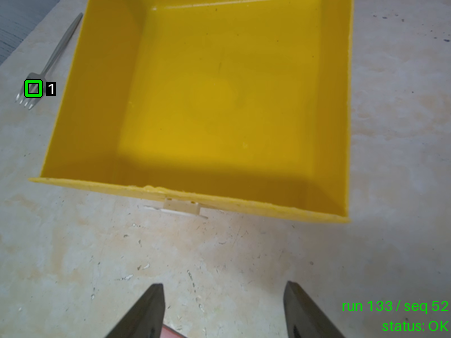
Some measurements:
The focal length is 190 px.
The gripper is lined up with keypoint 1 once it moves 32.8 cm to the left and 7.4 cm up.
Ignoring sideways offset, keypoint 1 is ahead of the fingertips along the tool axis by 28.6 cm.
